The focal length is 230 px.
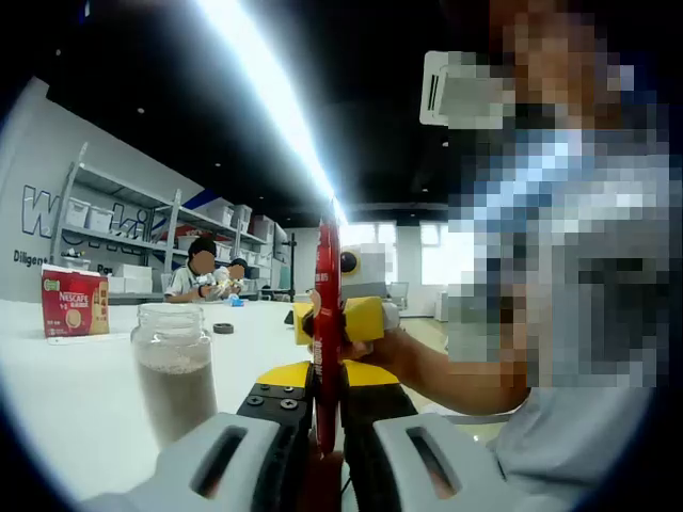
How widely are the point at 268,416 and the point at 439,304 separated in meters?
5.184

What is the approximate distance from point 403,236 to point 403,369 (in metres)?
5.105

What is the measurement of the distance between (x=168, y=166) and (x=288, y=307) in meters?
2.987

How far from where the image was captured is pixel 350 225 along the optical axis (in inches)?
211.19

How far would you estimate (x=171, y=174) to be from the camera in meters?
2.648

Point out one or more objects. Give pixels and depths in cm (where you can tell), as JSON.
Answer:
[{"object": "red coffee box", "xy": [73, 303]}, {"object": "thin red coffee pouch", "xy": [327, 320], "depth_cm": 10.1}, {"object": "white counter", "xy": [64, 395]}, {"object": "glass cup", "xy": [171, 368]}]

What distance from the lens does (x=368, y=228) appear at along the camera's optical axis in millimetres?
5235

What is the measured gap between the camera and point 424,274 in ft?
15.677

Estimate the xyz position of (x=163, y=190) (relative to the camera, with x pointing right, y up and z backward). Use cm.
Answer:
(-253.0, 101.6, -255.4)

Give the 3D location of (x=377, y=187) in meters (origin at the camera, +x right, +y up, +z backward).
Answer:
(0.818, 1.330, -4.018)

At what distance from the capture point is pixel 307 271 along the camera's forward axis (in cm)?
507.6

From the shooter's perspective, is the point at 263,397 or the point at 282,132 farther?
the point at 282,132

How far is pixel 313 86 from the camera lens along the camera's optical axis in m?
1.795

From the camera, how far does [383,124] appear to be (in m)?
2.336

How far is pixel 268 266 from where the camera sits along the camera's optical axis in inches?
193.29

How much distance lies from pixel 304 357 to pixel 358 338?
471mm

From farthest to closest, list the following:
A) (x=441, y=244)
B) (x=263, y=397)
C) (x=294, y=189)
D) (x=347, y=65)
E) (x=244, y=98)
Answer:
(x=441, y=244), (x=294, y=189), (x=244, y=98), (x=347, y=65), (x=263, y=397)

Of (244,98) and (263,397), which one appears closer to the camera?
(263,397)
